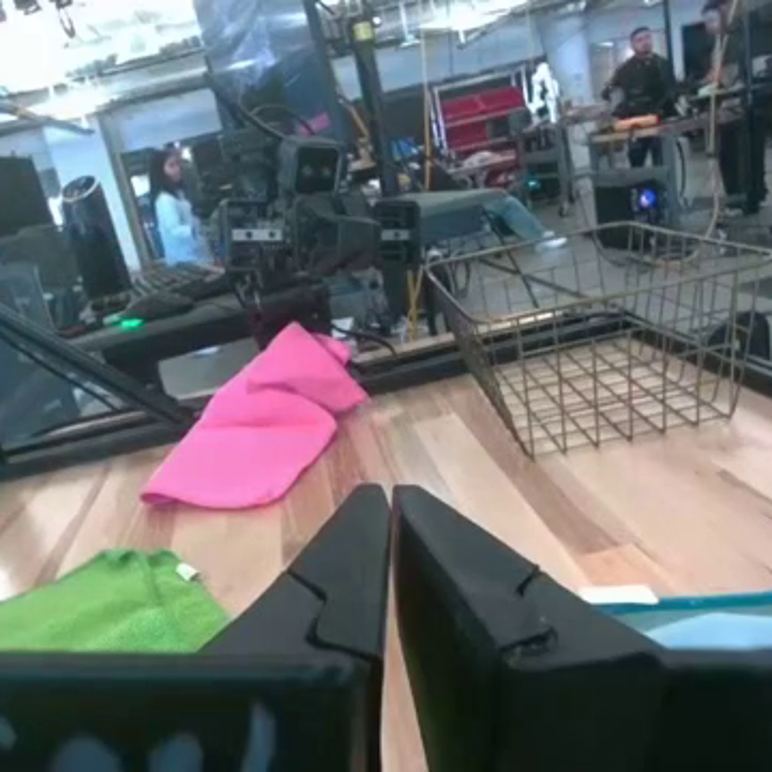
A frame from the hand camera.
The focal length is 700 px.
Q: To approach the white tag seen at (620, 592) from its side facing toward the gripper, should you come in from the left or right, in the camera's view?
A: Left
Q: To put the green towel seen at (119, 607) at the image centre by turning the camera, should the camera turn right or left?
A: Left
